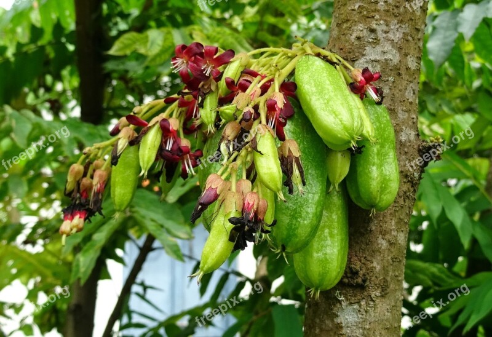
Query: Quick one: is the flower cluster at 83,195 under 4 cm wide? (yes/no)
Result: Yes
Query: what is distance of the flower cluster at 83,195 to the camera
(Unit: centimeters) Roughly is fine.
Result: 43 cm
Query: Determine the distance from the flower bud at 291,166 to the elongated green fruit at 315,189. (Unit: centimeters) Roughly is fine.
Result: 2 cm
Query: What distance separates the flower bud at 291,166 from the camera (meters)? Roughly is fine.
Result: 0.35 m
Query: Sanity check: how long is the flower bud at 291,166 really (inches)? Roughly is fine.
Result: 1 in
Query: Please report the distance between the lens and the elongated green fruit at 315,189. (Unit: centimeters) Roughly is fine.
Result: 37 cm
